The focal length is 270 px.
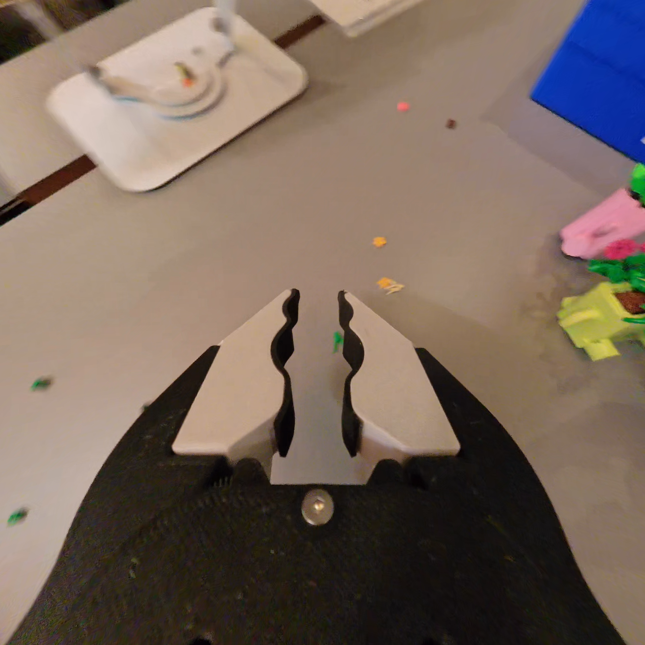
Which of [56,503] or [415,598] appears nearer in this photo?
[415,598]

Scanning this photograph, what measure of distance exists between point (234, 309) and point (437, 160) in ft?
0.805

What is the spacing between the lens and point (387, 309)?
22.9 cm

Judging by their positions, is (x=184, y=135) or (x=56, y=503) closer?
(x=56, y=503)

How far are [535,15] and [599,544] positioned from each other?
1.806ft

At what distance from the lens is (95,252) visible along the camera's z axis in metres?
0.234

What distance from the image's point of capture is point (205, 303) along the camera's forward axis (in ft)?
0.739

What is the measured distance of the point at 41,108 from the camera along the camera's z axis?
10.72 inches

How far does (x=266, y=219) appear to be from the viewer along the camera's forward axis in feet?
0.813

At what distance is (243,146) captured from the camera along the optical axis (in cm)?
26.8

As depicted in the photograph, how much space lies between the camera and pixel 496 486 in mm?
57

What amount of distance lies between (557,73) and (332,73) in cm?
22.4

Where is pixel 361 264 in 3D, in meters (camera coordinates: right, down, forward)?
(0.034, -0.051, 0.239)

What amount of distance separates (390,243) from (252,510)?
0.769ft

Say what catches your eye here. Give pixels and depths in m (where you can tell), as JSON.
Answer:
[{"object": "white tray", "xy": [139, 146], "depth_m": 0.259}, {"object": "blue box", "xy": [593, 87], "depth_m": 0.255}, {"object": "grey worktop", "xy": [174, 279], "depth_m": 0.230}, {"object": "lime-green planter", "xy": [593, 321], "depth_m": 0.201}, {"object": "small green sprig", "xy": [337, 342]}, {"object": "pink block", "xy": [600, 223], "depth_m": 0.209}]

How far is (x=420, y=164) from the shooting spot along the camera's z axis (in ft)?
0.882

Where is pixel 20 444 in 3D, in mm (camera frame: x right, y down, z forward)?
(-215, 87, 193)

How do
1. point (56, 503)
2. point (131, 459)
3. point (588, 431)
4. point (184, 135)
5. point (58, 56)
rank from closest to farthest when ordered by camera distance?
1. point (131, 459)
2. point (56, 503)
3. point (588, 431)
4. point (184, 135)
5. point (58, 56)
